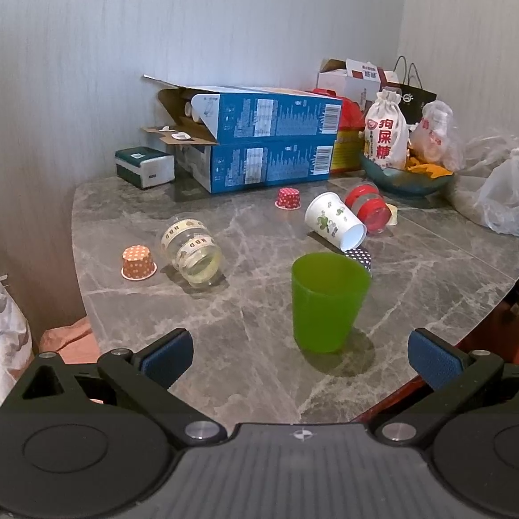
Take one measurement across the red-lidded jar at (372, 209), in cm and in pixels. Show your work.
True size ≈ 8.7 cm
Edges: (354, 187), (385, 225)
Size in the image = √((385 − 354)² + (225 − 187)²) = 49 px
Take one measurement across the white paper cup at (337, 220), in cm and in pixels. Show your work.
True size ≈ 5.9 cm
Edges: (322, 236), (350, 209)
Size in the image = √((350 − 322)² + (236 − 209)²) = 39 px
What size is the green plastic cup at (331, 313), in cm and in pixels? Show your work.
True size ≈ 9.9 cm
Edges: (331, 253), (331, 352)
Size in the image = 352 − 253 = 99 px
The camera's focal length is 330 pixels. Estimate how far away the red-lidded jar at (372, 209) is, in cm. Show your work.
Distance = focal length × true size / size in the image = 330 × 8.7 / 49 = 58.6 cm
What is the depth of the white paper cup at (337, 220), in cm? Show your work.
Distance = focal length × true size / size in the image = 330 × 5.9 / 39 = 49.9 cm
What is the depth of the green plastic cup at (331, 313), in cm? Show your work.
Distance = focal length × true size / size in the image = 330 × 9.9 / 99 = 33.0 cm
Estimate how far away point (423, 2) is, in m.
0.926
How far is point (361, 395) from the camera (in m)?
0.284
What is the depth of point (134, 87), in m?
0.642
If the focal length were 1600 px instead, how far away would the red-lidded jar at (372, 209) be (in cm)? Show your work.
Distance = focal length × true size / size in the image = 1600 × 8.7 / 49 = 284.1 cm
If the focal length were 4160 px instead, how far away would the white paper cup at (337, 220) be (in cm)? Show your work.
Distance = focal length × true size / size in the image = 4160 × 5.9 / 39 = 629.3 cm
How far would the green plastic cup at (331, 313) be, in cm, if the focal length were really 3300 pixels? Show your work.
Distance = focal length × true size / size in the image = 3300 × 9.9 / 99 = 330.0 cm
